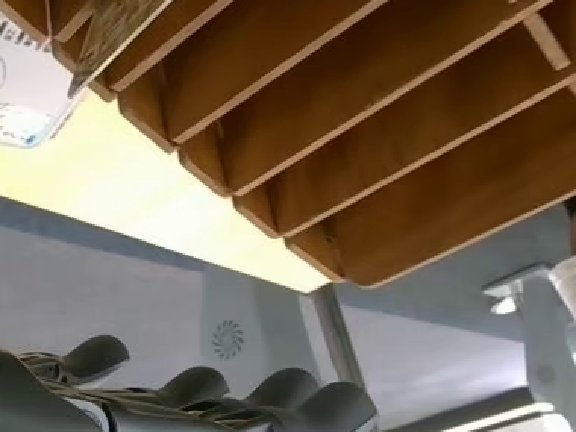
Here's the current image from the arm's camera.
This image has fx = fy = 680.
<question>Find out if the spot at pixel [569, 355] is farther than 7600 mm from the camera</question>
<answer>No.</answer>
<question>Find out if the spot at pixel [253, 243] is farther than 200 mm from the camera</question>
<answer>Yes.</answer>
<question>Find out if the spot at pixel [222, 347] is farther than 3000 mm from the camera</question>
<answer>No.</answer>
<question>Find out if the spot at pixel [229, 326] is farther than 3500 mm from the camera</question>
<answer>No.</answer>
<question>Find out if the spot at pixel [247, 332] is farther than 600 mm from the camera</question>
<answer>Yes.</answer>
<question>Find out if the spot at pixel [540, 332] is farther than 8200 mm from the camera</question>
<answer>No.</answer>
